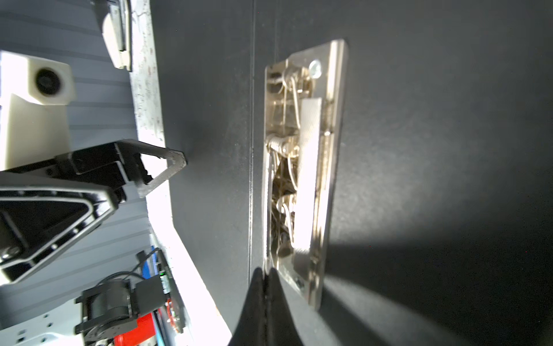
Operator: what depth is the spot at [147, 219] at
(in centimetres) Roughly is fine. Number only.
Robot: 67
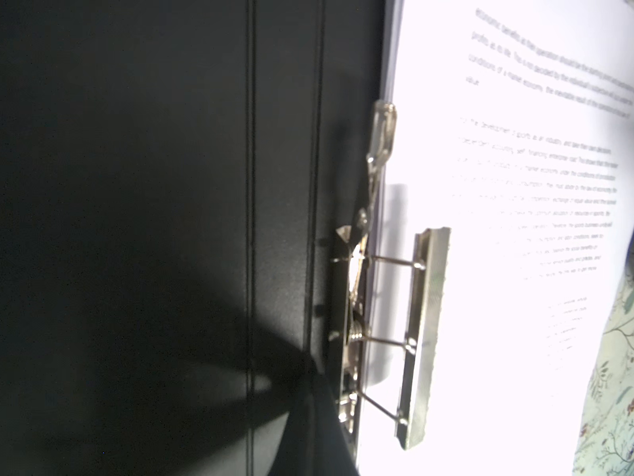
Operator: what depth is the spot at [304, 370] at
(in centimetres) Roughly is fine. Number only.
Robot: 9
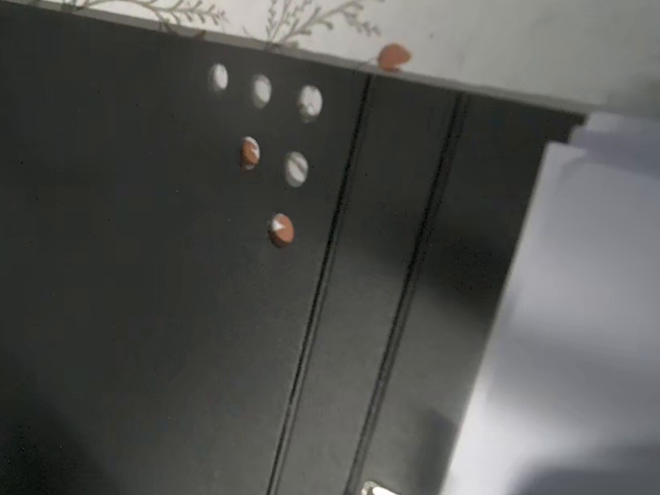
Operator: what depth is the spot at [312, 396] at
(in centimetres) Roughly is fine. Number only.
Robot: 13
